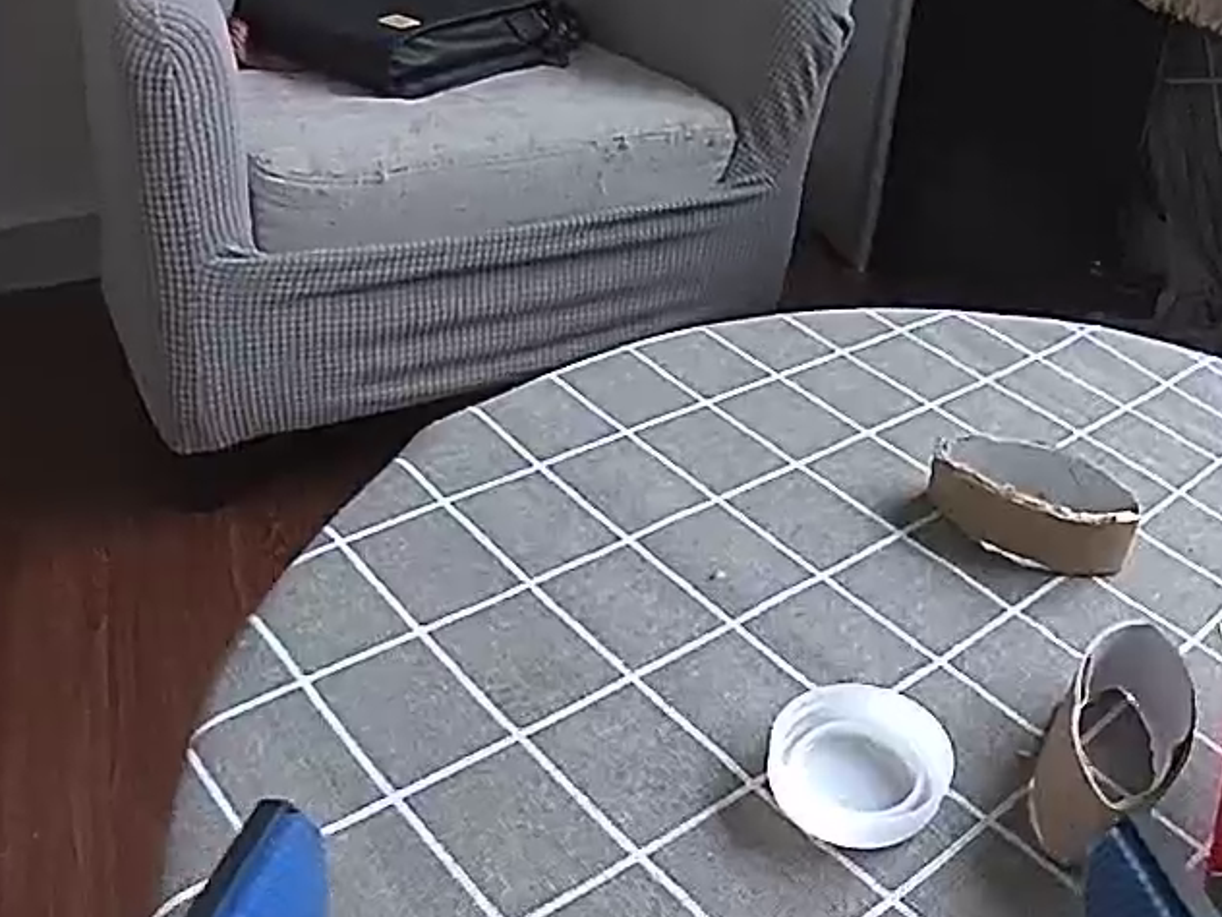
If you had to point to where the white plastic lid isn't, would you point right or left of centre?
Options: left | right
left
Viewed in portrait after a clockwise quarter-turn, does the white plastic lid lie toward the top or bottom?
Options: bottom | top
bottom
